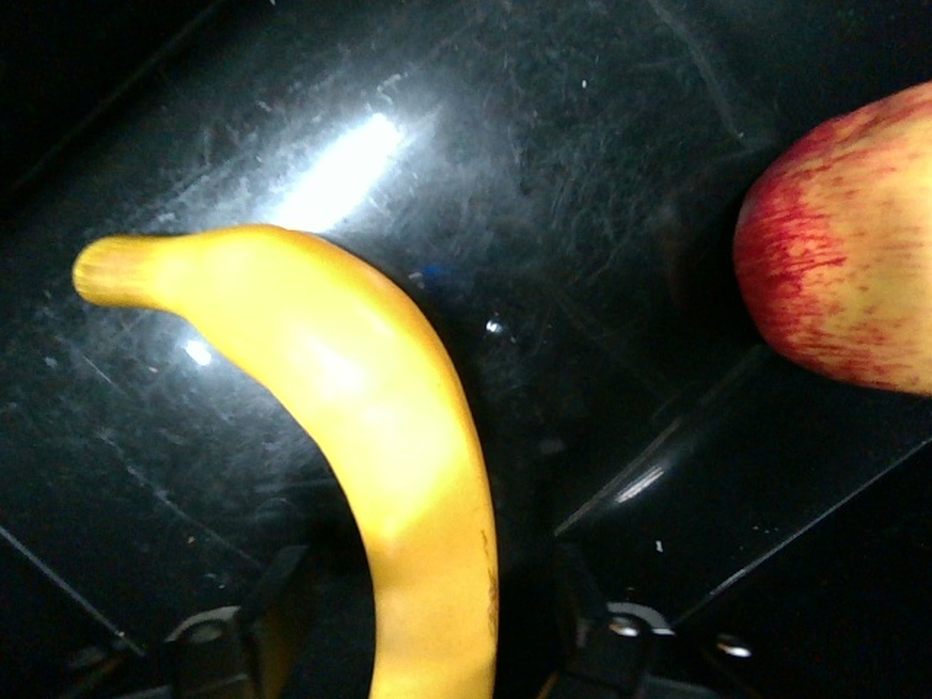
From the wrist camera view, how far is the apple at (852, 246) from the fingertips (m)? It's 0.131 meters.
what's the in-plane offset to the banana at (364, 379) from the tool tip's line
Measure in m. It needs 0.013 meters left and 0.061 meters up.
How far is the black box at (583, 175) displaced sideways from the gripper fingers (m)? Estimate: 0.041 meters right.
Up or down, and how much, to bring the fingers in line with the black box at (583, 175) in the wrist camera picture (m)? 0.112 meters up in the tool frame.
